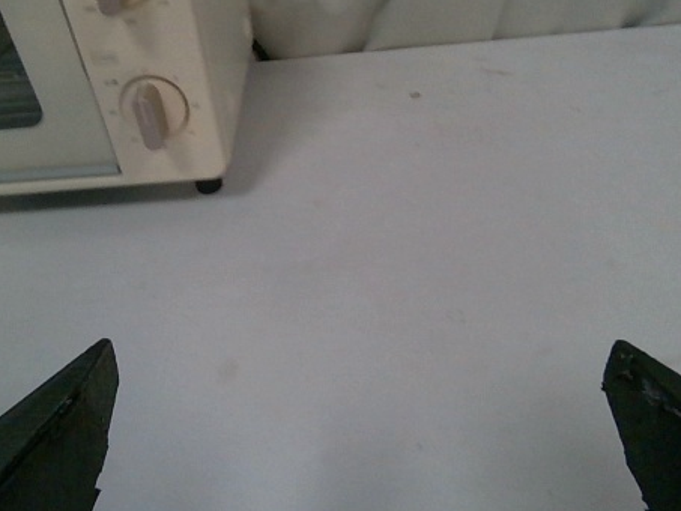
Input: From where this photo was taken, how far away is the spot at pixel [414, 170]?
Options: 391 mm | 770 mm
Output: 391 mm
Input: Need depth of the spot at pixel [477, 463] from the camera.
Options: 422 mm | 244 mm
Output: 244 mm
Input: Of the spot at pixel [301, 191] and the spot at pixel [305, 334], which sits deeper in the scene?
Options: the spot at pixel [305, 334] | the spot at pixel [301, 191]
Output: the spot at pixel [301, 191]
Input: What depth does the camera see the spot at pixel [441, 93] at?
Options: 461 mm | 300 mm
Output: 461 mm
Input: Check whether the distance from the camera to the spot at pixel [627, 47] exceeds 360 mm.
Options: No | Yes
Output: Yes
